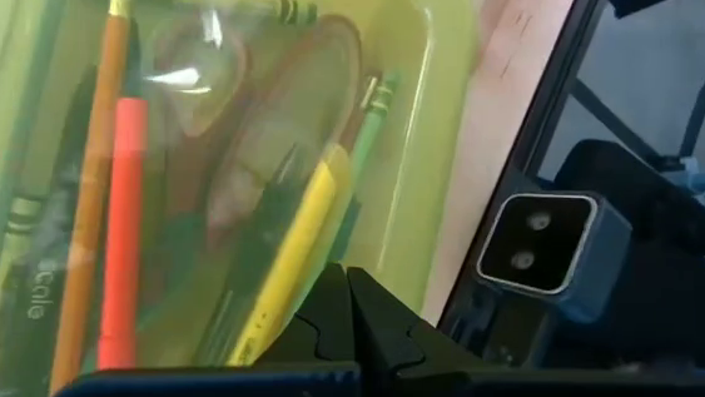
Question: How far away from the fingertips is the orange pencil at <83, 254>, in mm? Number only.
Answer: 89

